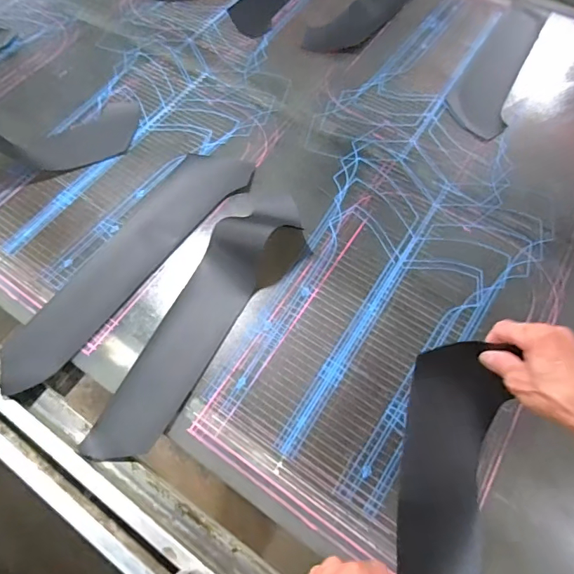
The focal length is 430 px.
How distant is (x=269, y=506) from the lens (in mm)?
515

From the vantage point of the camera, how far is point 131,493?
50.3 cm

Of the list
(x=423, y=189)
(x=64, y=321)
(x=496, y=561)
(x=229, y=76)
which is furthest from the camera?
(x=229, y=76)

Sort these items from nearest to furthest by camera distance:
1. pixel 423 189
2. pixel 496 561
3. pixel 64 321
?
pixel 496 561 < pixel 64 321 < pixel 423 189

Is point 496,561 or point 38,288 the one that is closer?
point 496,561

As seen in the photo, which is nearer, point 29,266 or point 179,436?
point 179,436

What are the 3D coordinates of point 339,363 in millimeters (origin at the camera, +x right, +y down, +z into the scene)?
(69, 99, 575)

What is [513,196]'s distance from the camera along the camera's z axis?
0.698 m

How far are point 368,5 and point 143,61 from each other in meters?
0.481

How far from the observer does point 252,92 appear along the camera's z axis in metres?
0.778

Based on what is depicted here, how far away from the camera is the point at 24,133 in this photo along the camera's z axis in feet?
2.299

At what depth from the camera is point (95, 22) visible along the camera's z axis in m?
0.848

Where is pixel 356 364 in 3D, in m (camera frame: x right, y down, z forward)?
(0.091, 0.101, 0.577)

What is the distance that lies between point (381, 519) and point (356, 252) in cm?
34.6

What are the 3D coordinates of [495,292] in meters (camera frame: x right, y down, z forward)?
(0.297, 0.006, 0.623)

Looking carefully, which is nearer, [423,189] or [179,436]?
[179,436]

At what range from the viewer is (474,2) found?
91.3 cm

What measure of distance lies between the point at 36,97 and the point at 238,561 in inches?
31.21

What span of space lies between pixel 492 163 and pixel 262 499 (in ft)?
2.061

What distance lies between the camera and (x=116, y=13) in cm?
86.0

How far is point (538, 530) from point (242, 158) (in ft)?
2.101

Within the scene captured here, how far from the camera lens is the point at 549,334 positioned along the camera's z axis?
415mm

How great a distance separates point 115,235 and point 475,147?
2.027 ft
